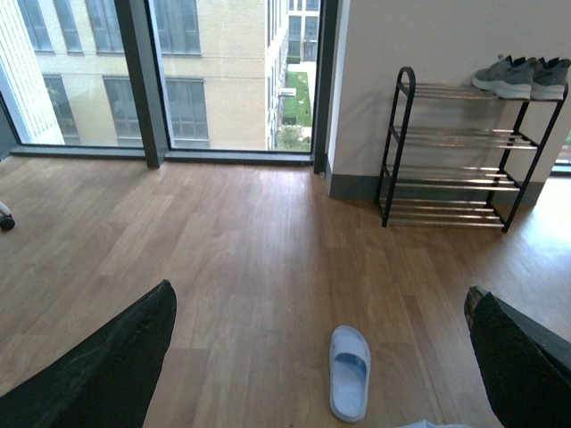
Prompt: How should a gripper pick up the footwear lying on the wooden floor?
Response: Pinch it gently by the strap or across its sides.

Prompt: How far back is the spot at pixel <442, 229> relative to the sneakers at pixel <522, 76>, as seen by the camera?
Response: 29.4 cm.

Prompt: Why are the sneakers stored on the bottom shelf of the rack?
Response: They're on the top shelf, not the bottom.

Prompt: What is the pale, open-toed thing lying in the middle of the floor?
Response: A slip-on slide sandal.

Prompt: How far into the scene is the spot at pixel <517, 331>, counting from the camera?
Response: 8.0 cm.

